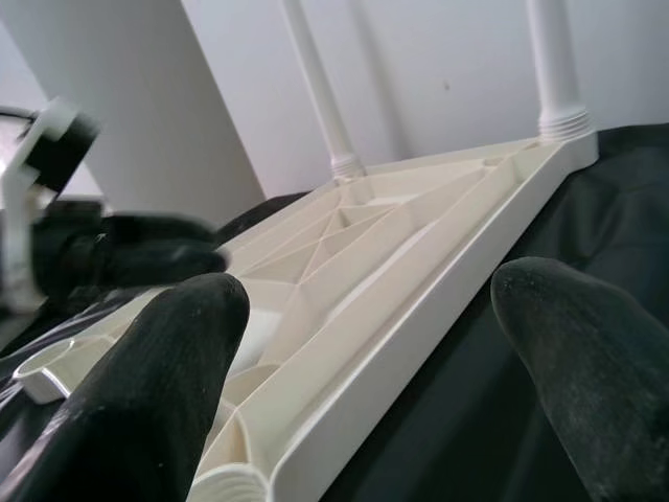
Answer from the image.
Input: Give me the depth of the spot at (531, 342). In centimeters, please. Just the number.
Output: 8.4
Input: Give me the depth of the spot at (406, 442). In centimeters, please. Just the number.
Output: 18.8
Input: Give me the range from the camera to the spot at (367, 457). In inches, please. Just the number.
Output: 7.4
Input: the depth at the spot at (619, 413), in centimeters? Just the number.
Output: 6.0
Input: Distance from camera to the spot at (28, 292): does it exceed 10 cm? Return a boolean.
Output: true
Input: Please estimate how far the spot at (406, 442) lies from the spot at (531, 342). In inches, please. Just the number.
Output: 4.9
